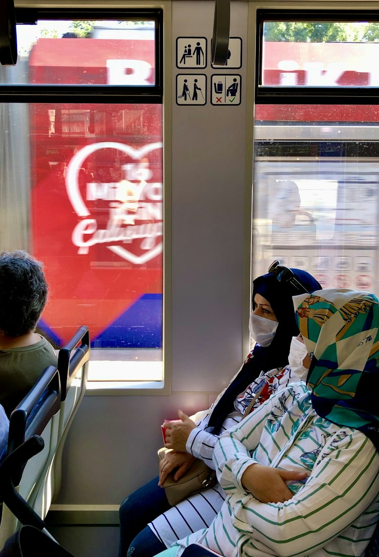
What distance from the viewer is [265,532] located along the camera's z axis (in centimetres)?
139

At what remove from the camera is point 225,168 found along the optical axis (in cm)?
270

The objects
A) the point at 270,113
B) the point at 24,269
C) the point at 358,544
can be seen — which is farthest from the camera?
the point at 270,113

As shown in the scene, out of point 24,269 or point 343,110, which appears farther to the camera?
point 343,110

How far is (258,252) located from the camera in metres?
2.85

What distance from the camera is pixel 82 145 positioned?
9.28ft

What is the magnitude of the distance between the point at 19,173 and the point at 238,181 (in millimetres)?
1089

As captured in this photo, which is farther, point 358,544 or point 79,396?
point 79,396

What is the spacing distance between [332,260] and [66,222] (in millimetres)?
1351

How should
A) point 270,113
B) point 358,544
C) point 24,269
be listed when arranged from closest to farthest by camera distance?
point 358,544
point 24,269
point 270,113

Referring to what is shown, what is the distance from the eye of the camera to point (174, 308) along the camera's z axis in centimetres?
279

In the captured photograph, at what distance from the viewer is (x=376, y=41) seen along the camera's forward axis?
106 inches

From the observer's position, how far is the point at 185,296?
2.78 meters

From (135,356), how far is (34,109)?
133cm

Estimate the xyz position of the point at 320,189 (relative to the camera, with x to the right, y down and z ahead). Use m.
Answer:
(0.65, -0.44, 2.83)

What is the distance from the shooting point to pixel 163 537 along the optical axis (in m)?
1.96

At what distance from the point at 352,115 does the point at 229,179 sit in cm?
68

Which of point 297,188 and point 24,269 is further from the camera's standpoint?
point 297,188

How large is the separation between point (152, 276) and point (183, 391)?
59cm

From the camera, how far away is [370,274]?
2878 mm

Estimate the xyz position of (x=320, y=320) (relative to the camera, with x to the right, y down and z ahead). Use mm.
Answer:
(342, 110, 1490)

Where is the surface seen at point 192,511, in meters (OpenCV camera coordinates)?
(0.01, 0.83, 2.07)

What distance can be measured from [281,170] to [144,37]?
3.00 feet
